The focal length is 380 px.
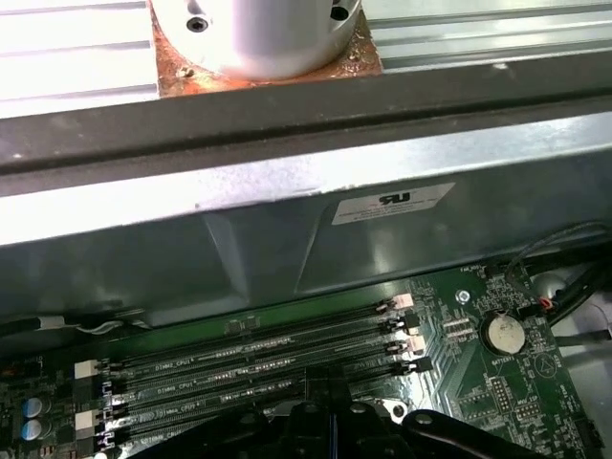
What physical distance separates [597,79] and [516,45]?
0.30 m

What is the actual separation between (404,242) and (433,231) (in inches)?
0.43

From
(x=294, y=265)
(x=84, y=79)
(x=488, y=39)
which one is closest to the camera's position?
(x=294, y=265)

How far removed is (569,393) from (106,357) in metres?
0.23

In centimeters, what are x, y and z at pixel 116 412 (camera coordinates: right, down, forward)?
(-8.3, 7.9, 16.6)

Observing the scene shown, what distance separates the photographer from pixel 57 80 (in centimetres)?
25.3

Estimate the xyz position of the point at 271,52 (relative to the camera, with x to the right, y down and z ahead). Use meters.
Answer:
(-0.021, -0.115, 0.239)

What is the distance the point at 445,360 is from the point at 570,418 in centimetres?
6.9

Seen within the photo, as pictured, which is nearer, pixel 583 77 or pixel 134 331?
pixel 583 77

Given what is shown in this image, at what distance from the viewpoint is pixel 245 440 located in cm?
9.8

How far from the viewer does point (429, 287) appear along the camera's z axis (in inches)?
8.14

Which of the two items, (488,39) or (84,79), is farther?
(488,39)

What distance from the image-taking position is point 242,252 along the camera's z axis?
0.11m

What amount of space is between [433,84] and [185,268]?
0.287 feet

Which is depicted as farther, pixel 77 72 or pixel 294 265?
pixel 77 72

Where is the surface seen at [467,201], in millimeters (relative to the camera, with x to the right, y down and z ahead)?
(47, -9, 110)

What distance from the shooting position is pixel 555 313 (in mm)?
219

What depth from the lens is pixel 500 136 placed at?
2.36 inches

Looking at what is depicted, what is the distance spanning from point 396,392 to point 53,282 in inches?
6.13

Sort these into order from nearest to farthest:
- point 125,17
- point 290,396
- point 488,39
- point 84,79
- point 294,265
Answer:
point 294,265 → point 290,396 → point 84,79 → point 125,17 → point 488,39

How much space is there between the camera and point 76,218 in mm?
49

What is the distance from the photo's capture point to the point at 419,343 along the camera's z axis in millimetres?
185

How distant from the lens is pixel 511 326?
0.648 ft
